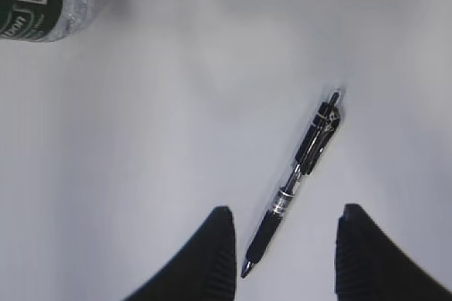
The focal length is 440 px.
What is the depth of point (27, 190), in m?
0.367
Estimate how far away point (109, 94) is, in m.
0.332
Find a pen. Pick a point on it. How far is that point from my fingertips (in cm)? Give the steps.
Where the fingertips would meet: at (283, 217), depth ≈ 12.1 cm
Pen: at (300, 175), depth ≈ 29.3 cm
Forward = object depth − fingertip depth = 29.3 − 12.1 = 17.2 cm
Right of the fingertips ≈ 1.0 cm
Down from the fingertips ≈ 0.8 cm
Total distance = √(forward² + right² + down²) = √(17.2² + 1.0² + 0.8²) = 17.2 cm
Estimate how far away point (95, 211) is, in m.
0.351
